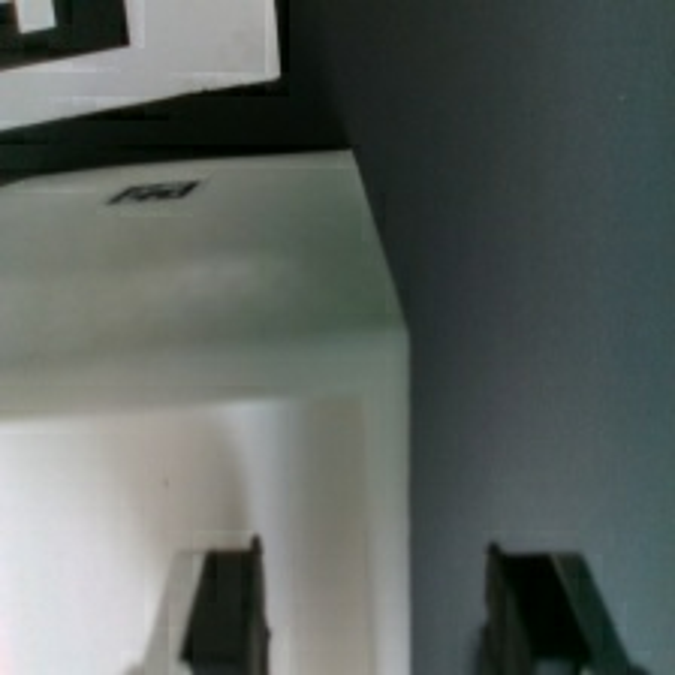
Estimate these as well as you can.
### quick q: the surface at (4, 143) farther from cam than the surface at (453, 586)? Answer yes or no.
no

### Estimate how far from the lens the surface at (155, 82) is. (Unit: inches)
approximately 6.6 inches

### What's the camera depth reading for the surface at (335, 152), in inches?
approximately 6.8 inches

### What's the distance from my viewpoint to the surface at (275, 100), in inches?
approximately 6.7 inches

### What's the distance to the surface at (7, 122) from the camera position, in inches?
approximately 6.6 inches

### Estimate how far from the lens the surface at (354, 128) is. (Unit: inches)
approximately 6.8 inches

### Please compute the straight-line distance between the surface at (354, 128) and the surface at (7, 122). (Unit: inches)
approximately 4.8 inches

